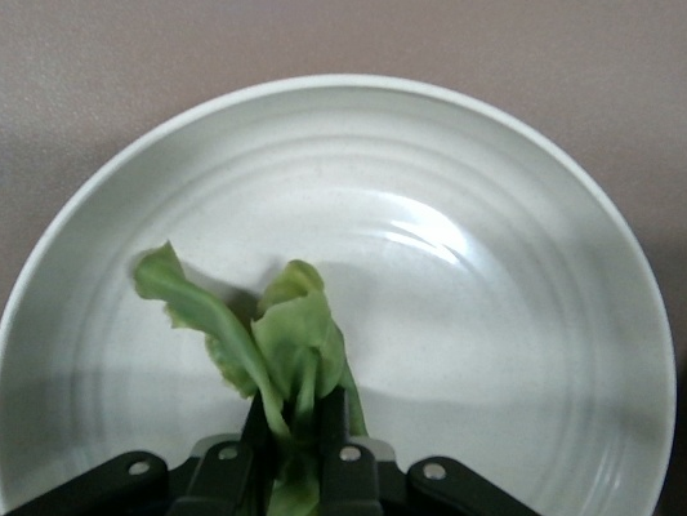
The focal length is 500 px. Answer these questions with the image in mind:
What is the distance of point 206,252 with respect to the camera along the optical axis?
0.146m

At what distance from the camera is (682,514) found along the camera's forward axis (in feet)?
0.624

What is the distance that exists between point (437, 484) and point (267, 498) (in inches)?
2.10

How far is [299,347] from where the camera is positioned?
0.139 meters

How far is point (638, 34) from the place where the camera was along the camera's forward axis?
0.161 metres

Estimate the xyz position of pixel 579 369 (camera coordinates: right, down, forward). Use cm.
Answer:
(7.5, 3.5, 16.0)

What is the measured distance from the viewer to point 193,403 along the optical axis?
155 mm

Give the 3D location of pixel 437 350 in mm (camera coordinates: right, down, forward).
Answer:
(30, 29, 160)

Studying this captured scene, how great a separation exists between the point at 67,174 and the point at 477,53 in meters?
0.133

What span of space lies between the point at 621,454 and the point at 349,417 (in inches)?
3.38

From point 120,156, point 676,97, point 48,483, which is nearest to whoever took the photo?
point 120,156

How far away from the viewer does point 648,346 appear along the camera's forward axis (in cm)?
15.0

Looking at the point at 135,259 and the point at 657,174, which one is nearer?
the point at 135,259

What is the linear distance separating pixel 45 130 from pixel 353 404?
124 mm

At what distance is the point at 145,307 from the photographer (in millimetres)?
147

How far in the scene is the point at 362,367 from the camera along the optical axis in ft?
0.516

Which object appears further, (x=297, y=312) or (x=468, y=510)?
(x=297, y=312)
